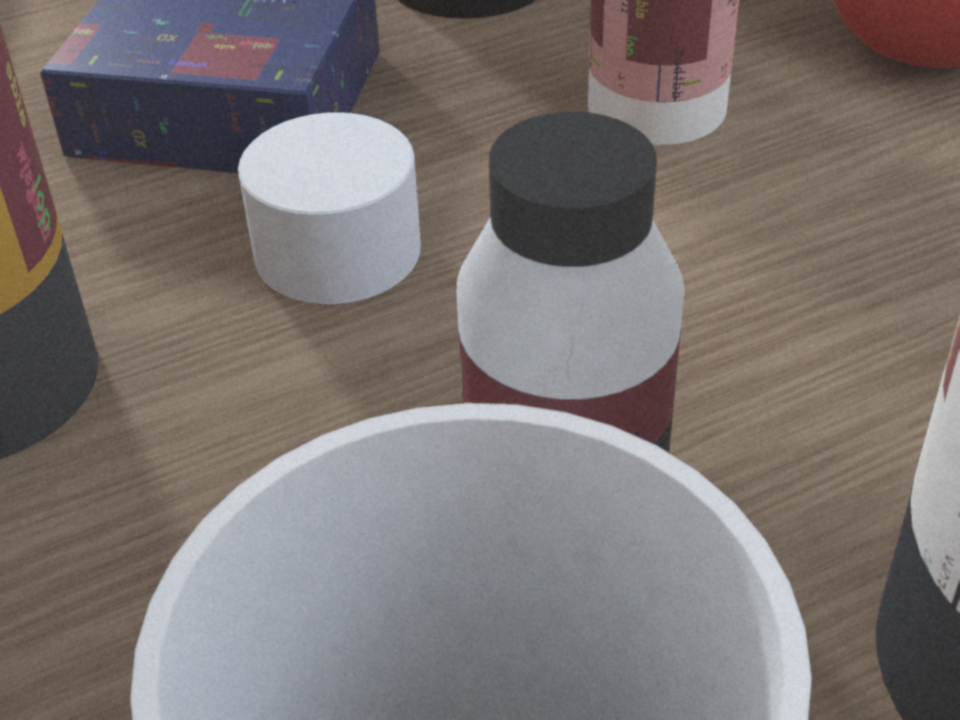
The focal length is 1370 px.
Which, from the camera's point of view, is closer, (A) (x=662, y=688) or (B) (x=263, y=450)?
(A) (x=662, y=688)

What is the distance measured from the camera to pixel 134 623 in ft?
0.95

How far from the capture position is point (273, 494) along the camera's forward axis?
0.18m

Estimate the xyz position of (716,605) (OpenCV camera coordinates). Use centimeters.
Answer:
(3.2, 3.3, 18.5)

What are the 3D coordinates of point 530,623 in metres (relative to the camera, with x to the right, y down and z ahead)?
(0.008, 0.042, 0.220)

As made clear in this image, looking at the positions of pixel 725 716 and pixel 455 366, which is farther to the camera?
pixel 455 366

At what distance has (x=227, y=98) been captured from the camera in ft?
1.28

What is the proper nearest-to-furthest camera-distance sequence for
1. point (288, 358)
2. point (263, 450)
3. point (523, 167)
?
point (523, 167) → point (263, 450) → point (288, 358)

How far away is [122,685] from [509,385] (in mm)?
102

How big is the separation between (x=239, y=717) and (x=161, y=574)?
0.11 m

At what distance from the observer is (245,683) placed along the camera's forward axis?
19.6 cm

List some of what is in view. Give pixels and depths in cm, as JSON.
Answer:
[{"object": "cylinder", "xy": [331, 207], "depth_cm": 34.5}]

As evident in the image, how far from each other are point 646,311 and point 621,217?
0.069 ft

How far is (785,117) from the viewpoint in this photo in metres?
0.42

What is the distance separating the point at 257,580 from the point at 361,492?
19 millimetres

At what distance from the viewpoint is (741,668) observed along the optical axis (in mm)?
183

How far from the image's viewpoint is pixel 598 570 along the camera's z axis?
0.672ft

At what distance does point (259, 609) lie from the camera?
19.2 cm
